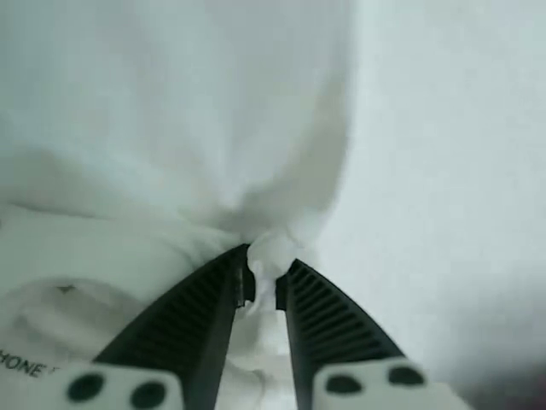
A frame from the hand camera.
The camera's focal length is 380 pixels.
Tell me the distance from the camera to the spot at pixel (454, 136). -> around 4.3 in
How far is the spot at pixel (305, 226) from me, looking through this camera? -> around 4.9 in
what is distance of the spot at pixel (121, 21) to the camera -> around 4.0 in
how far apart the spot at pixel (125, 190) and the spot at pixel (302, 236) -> around 2.3 in
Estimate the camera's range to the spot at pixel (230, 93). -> around 4.2 in
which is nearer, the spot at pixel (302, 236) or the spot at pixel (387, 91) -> the spot at pixel (387, 91)
